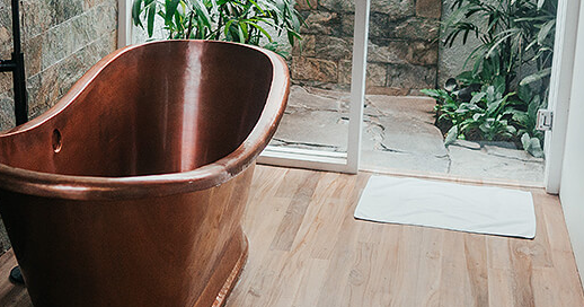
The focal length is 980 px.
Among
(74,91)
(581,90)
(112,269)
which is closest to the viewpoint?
(112,269)

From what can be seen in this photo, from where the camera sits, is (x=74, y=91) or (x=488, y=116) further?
(x=488, y=116)

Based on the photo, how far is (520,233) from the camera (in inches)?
150

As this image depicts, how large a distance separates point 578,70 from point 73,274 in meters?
2.24

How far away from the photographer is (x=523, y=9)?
158 inches

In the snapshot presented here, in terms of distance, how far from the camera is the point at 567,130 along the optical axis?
4.07m

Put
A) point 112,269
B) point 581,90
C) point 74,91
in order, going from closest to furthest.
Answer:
point 112,269 < point 74,91 < point 581,90

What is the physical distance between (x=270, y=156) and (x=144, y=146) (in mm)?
938

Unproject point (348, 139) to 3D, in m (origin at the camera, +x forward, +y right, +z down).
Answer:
(4.31, 0.24, -0.06)

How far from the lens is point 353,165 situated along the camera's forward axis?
432 centimetres

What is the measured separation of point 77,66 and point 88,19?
8.1 inches

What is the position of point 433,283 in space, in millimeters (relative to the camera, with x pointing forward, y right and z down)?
(3369, 460, 427)

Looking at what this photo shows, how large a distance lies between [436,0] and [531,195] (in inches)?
35.4

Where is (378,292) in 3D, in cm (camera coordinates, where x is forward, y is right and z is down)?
(328, 27, 45)

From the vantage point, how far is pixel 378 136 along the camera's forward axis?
4334 mm

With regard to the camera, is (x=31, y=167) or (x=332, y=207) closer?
(x=31, y=167)

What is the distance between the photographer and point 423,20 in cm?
407

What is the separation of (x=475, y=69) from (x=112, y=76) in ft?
5.12

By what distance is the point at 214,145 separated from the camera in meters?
3.58

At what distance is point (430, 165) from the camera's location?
170 inches

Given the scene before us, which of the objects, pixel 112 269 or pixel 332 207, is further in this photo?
pixel 332 207

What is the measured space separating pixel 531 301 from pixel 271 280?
827 mm

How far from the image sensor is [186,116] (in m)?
3.58
